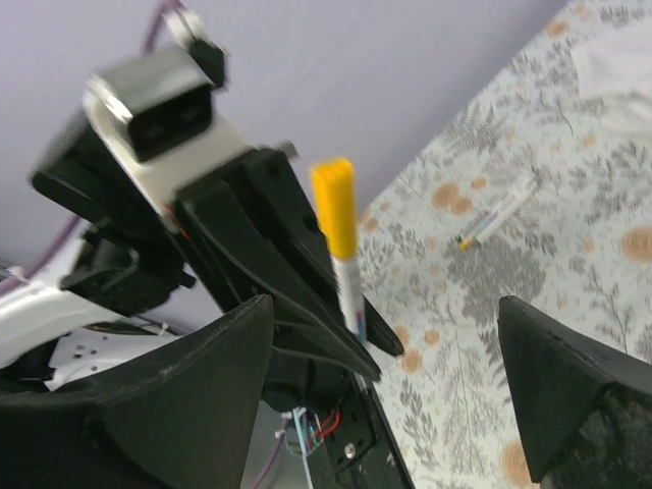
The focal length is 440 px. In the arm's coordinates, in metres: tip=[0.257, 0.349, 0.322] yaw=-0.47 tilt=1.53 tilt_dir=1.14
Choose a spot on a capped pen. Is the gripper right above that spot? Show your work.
Capped pen: at (337, 219)
Spot straight below the gripper: (640, 456)
Gap right in the picture ≈ -0.002 m
Gap up in the picture ≈ 0.021 m
Picture right, in the arm's axes = (cos(yaw), sin(yaw)) = (cos(-0.47), sin(-0.47)) = (0.892, -0.453)
Picture up, in the arm's axes = (-sin(yaw), cos(yaw)) = (0.453, 0.892)
Move = gap right × picture right + gap up × picture up = -0.002 × (0.892, -0.453) + 0.021 × (0.453, 0.892) = (0.008, 0.020) m
New position = tip + move = (0.257, 0.349) + (0.008, 0.020) = (0.265, 0.369) m
Length of the move = √(0.008² + 0.020²) = 0.022 m
Lined up (within 0.02 m)? 0.022 ≥ 0.02, so no
